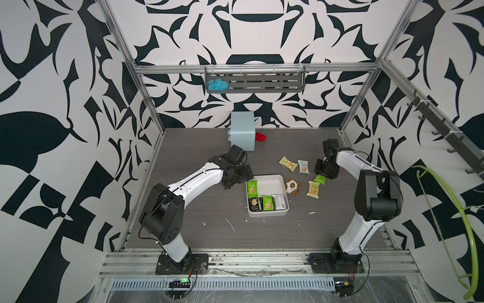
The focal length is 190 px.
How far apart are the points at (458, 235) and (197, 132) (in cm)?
122.1
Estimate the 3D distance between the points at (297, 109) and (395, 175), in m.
0.72
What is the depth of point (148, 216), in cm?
47.0
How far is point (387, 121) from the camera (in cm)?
89.1
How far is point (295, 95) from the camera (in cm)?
109.0
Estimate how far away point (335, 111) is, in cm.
117.4
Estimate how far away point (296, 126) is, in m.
1.25
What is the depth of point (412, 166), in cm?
75.6
